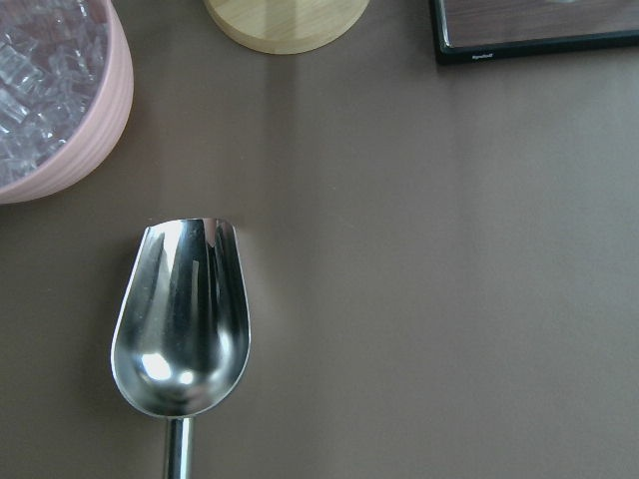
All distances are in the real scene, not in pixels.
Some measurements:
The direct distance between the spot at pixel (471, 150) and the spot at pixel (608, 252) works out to 127 mm.
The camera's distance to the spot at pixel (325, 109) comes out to 376 mm.
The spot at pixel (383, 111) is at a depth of 373 mm.
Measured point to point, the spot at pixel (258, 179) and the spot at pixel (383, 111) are 115 mm apart.
